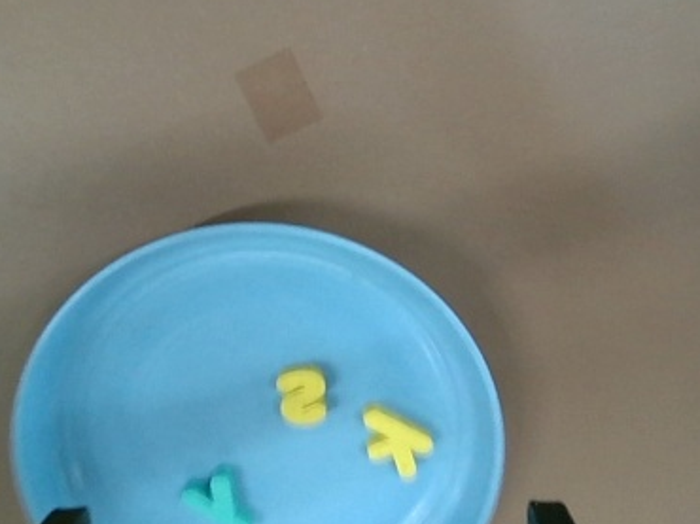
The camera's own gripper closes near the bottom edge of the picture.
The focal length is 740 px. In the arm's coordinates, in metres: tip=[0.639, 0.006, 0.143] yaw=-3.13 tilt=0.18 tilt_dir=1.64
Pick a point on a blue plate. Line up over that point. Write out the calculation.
Blue plate: pixel (99, 347)
Where the gripper would land: (329, 301)
Error right in the picture ≈ -0.093 m
Error up in the picture ≈ -0.015 m
Picture right, in the arm's axes = (cos(yaw), sin(yaw)) = (cos(-3.13), sin(-3.13)) = (-1.000, -0.012)
Picture up, in the arm's axes = (-sin(yaw), cos(yaw)) = (0.012, -1.000)
Move = error right · picture right + error up · picture up = -0.093 · (-1.000, -0.012) + (-0.015) · (0.012, -1.000) = (0.093, 0.016) m
Target = tip + move = (0.639, 0.006) + (0.093, 0.016) = (0.732, 0.022) m
Length of the move = √(0.093² + 0.016²) = 0.094 m
Lined up before the move (within 0.02 m)? 0.094 ≥ 0.02, so no
